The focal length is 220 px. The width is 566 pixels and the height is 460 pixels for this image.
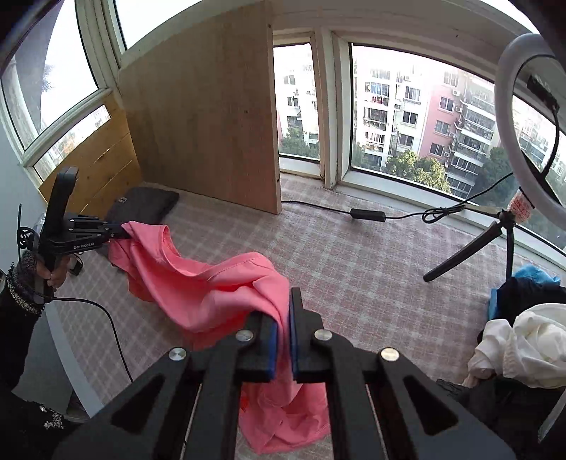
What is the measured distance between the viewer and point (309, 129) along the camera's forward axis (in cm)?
42.0

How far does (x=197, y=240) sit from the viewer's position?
391 millimetres

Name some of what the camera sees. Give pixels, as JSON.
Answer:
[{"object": "pink shirt", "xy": [198, 283]}]

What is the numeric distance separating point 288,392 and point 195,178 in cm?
49.5

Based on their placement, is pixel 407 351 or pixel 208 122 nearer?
pixel 407 351

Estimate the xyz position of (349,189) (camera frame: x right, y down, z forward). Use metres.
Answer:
(0.137, -0.099, 0.432)

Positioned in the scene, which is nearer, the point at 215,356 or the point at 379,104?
the point at 215,356

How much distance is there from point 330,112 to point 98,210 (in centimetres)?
71.2

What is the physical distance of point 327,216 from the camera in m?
0.39

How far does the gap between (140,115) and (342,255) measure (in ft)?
2.08

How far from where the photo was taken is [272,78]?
259 mm

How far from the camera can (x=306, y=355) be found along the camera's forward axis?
2.91 inches

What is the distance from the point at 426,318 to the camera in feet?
0.84

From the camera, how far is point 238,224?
0.40 m

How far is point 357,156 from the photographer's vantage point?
0.41 m

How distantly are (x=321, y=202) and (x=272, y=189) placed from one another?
10.2 cm

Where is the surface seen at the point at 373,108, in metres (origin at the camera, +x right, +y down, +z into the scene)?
(0.162, -0.233, 0.321)

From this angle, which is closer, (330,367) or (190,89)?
(330,367)
